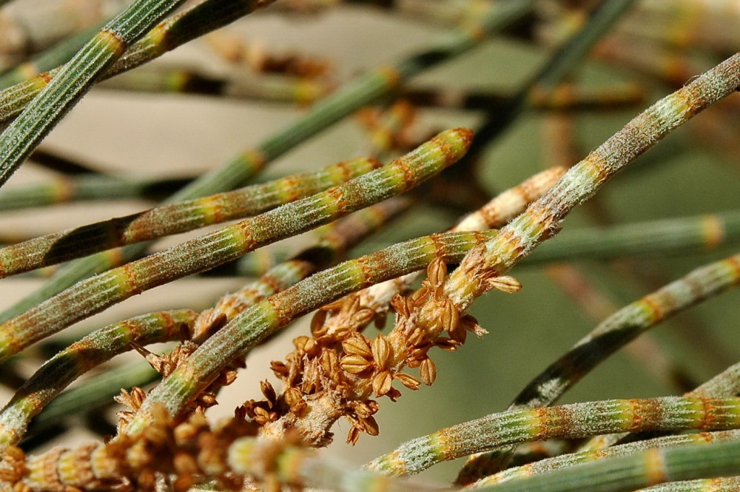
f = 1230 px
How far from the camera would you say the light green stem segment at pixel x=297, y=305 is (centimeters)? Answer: ~5.0cm
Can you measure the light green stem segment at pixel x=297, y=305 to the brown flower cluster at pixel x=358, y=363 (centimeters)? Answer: ~0.4cm
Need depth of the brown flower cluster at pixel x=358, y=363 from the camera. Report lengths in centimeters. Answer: ~5.1cm
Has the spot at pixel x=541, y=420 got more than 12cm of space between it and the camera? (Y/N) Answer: N
